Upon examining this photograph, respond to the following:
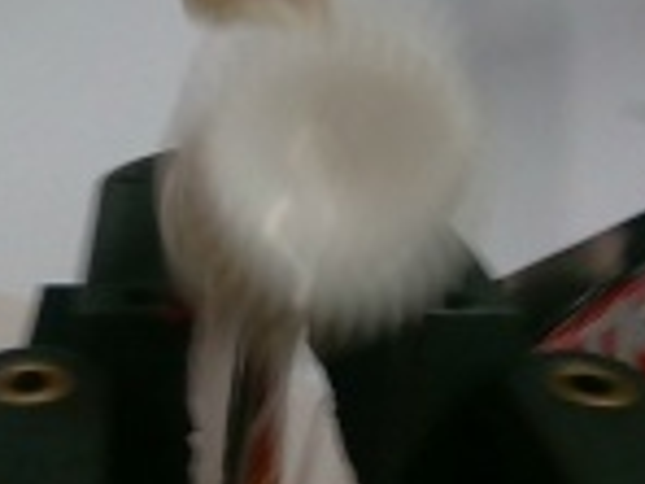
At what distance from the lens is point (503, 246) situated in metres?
0.30

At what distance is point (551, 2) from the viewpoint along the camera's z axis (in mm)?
403

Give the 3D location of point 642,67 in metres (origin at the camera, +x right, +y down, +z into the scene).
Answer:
(0.119, -0.066, 0.379)

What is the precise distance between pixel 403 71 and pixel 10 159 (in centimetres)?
23.3

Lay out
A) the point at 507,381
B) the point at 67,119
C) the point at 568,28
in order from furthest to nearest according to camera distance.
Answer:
the point at 568,28, the point at 67,119, the point at 507,381

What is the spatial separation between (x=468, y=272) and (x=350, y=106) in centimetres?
2.0

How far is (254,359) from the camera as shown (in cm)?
8.8

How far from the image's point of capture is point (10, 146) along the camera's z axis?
30.6 centimetres

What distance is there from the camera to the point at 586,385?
0.08 m

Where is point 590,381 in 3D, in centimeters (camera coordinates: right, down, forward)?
(2.1, 1.1, 7.9)

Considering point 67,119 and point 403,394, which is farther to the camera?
point 67,119

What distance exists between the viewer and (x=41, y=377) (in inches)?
2.94

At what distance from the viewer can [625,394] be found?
0.254 ft

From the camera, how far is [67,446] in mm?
66

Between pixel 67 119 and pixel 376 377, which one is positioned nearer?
pixel 376 377

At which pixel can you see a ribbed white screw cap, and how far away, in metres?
[329, 150], 0.092 metres

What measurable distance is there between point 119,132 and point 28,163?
0.03m

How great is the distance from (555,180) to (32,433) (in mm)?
280
